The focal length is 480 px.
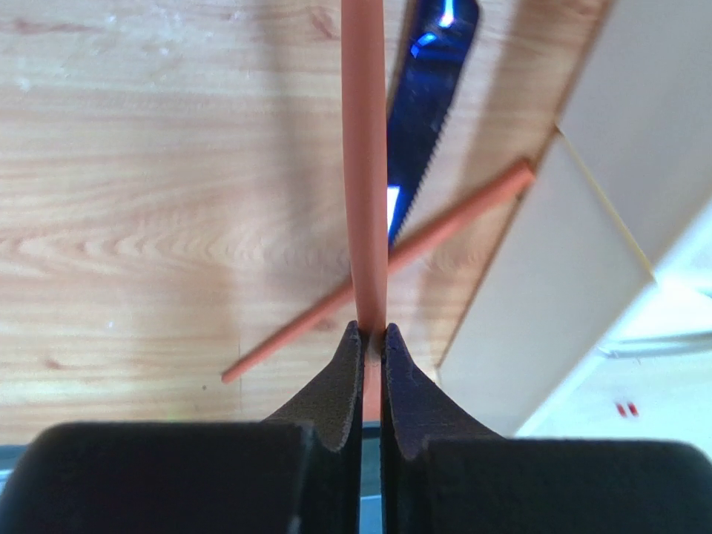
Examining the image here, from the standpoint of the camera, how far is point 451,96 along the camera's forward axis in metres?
0.151

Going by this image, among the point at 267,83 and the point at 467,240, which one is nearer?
the point at 267,83

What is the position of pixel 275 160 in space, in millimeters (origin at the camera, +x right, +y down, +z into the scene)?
(-27, -36, 165)

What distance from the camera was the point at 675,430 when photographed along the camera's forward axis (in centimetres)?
27.6

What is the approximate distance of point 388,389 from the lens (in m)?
0.091

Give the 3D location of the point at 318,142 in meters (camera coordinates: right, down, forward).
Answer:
(-0.012, -0.041, 0.162)

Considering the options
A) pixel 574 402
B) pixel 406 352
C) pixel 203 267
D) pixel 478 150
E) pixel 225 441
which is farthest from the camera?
pixel 574 402

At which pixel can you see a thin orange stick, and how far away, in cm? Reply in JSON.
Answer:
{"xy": [452, 222], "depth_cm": 19.1}

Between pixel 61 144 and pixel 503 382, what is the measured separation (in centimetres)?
18.2

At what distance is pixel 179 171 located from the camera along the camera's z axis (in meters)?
0.165

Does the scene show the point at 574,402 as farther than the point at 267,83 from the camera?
Yes

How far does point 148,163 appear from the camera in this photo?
0.161 metres

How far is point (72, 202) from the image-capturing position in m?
0.170

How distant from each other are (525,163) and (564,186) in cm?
2.2

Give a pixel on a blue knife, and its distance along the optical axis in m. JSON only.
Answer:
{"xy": [428, 100], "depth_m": 0.151}

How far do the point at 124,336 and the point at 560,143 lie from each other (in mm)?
205

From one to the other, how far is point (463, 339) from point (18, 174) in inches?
7.79

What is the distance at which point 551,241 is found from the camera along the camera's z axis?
6.51 inches

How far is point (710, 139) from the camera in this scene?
10.0cm

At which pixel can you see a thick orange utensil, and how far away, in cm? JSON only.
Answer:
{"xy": [368, 167], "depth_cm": 10.7}
